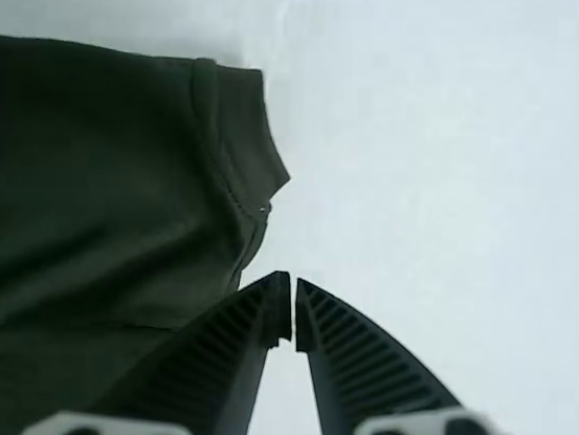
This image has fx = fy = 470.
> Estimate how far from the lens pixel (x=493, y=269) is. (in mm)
225 mm
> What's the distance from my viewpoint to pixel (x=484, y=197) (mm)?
220 mm
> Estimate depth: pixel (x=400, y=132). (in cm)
21.0 cm
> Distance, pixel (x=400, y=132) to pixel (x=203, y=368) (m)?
0.150 m
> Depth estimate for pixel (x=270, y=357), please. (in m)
0.220 m
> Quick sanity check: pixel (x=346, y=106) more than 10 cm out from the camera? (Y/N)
Y
